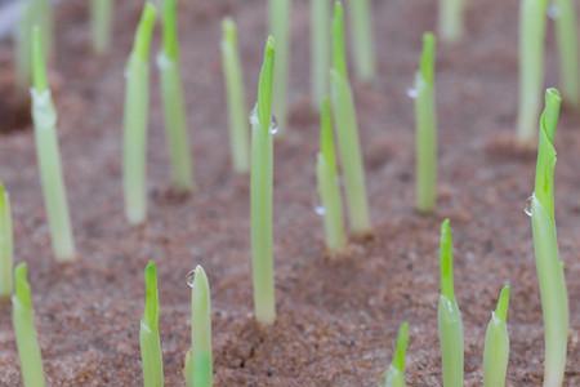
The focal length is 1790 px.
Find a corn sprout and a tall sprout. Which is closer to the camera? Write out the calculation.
Corn sprout: pixel (49, 156), depth ≈ 31.8 cm
Tall sprout: pixel (263, 191), depth ≈ 28.8 cm
Depths: 28.8 < 31.8
Closer: tall sprout
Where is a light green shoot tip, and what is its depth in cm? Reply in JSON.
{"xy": [266, 85], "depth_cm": 27.6}
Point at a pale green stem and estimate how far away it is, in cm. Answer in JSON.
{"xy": [235, 98], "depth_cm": 35.0}
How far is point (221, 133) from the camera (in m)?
0.388
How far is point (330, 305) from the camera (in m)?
0.315
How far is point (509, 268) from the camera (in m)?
0.321
